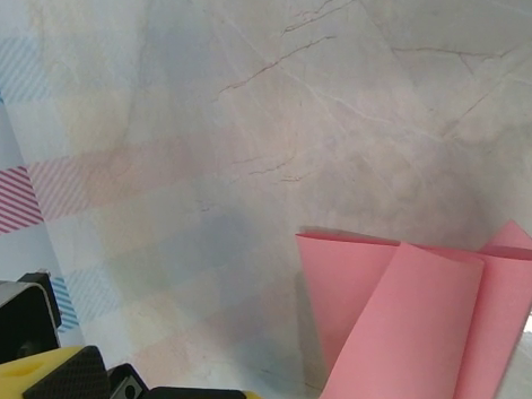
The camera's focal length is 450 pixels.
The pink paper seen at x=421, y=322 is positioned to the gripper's right.
